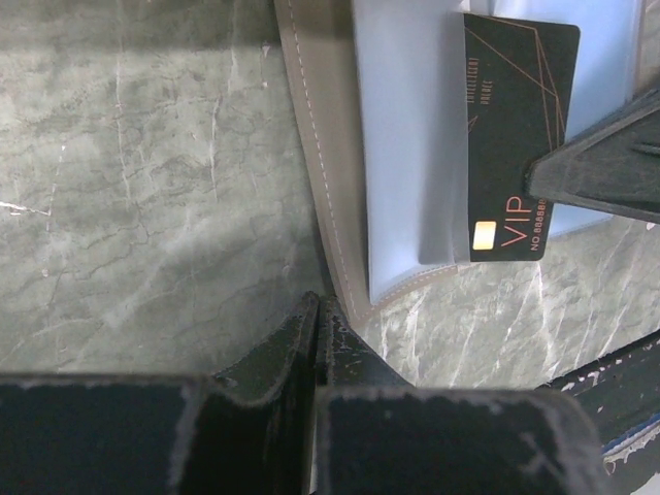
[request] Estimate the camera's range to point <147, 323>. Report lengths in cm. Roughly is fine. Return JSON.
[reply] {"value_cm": 13}
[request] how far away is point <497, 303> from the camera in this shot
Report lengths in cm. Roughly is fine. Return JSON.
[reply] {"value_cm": 19}
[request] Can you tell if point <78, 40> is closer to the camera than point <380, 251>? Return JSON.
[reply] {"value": true}
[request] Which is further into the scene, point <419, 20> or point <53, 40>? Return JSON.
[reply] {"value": "point <419, 20>"}
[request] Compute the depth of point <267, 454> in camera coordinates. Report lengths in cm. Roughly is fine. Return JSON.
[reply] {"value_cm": 5}
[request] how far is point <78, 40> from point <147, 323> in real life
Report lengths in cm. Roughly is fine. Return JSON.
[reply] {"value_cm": 8}
